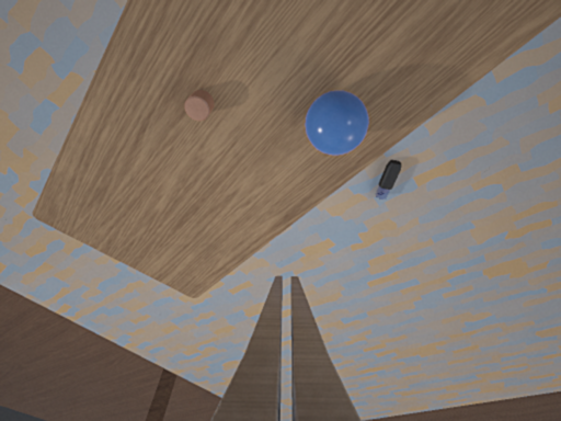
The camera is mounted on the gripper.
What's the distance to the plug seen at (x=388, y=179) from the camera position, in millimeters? From where the picture was taken, the plug seen at (x=388, y=179) is about 328mm away.
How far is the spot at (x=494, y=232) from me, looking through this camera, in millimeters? The estimated depth of the spot at (x=494, y=232) from the camera is 381mm.
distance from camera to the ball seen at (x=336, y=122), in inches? The ball seen at (x=336, y=122) sits 9.7in from the camera.
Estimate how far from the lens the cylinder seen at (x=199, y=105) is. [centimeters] In camera coordinates, the cylinder seen at (x=199, y=105) has a depth of 28.0cm.
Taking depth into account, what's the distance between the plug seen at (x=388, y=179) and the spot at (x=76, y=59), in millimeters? The 3D distance between the plug seen at (x=388, y=179) and the spot at (x=76, y=59) comes to 332mm.
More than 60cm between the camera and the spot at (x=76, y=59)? nope
